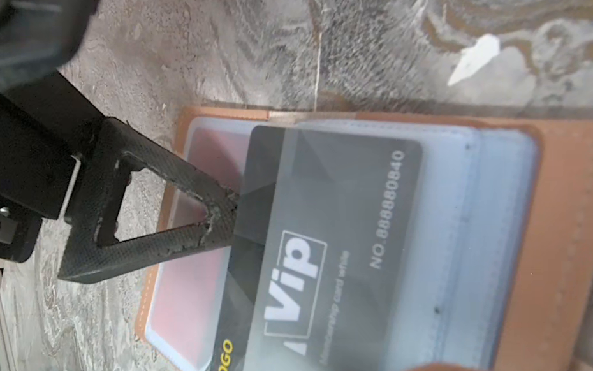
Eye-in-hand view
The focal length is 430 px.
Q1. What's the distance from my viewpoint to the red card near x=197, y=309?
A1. about 15.9 cm

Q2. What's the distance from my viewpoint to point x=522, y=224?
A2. about 9.3 cm

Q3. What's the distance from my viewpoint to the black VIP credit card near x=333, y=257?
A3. about 11.6 cm

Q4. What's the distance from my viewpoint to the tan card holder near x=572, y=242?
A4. about 8.9 cm

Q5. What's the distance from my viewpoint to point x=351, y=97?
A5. about 13.7 cm

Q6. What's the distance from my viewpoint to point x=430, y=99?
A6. about 11.9 cm

